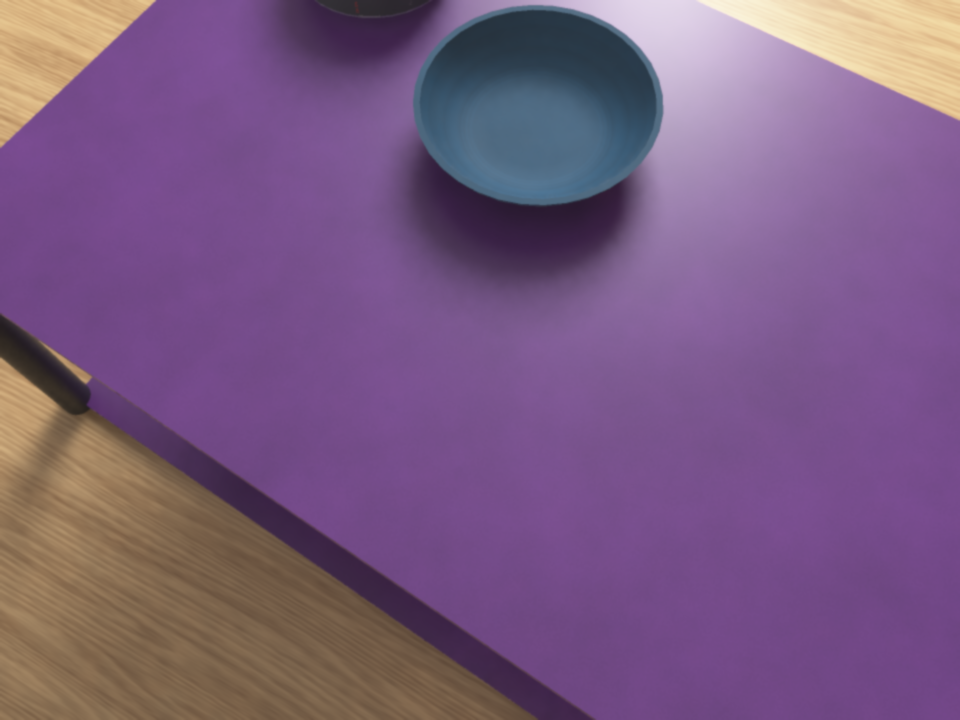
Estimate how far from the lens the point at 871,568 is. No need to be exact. Approximately 34 centimetres.
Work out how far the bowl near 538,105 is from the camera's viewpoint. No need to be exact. Approximately 42 centimetres.
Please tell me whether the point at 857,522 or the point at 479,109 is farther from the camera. The point at 479,109.
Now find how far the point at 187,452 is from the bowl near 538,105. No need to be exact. Approximately 30 centimetres.
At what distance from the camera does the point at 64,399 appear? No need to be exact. Approximately 55 centimetres.
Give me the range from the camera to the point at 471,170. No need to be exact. Approximately 40 centimetres.
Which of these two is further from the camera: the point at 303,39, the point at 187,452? The point at 187,452.
